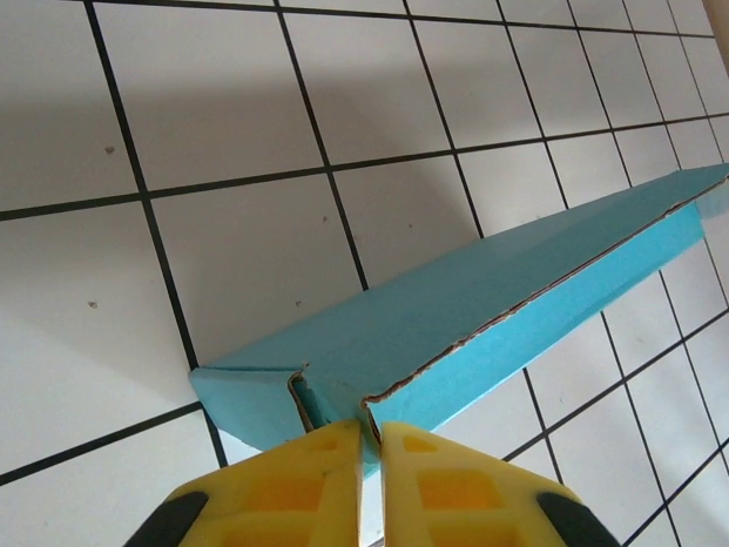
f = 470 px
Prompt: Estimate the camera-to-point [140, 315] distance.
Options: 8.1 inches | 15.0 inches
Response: 8.1 inches

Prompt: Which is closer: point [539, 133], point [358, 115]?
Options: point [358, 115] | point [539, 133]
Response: point [358, 115]

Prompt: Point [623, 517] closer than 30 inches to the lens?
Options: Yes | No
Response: Yes

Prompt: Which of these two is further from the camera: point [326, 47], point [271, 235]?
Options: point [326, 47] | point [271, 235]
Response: point [326, 47]

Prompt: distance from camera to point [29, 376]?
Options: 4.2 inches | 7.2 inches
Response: 7.2 inches

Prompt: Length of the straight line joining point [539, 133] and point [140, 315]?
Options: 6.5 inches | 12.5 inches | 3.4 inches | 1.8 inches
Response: 12.5 inches

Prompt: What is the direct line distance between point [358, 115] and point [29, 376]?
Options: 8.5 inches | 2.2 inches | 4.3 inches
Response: 8.5 inches

